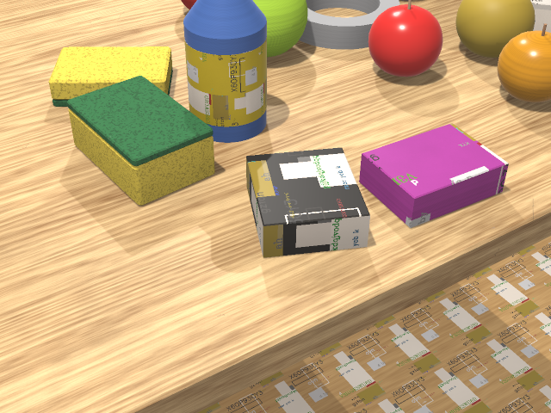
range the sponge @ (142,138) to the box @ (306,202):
12.8 centimeters
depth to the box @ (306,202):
52.4 centimeters
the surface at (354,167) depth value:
60.5 centimeters
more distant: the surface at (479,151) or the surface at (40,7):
the surface at (40,7)
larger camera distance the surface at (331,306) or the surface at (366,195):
the surface at (366,195)
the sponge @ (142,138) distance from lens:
56.0 centimeters
